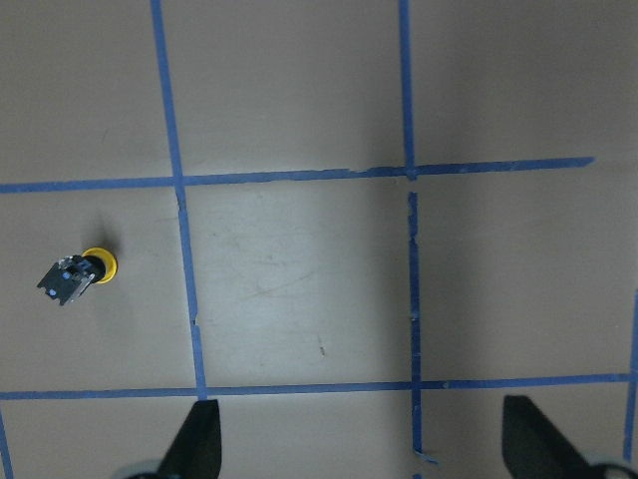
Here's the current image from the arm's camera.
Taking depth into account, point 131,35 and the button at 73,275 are 0.241m apart.
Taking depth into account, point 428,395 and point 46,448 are 0.451m apart.
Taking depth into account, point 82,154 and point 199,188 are 0.126m apart.
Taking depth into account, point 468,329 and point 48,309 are 0.464m apart.
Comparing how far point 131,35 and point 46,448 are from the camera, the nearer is point 131,35.
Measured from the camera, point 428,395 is 0.523m away.
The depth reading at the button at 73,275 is 0.426m.
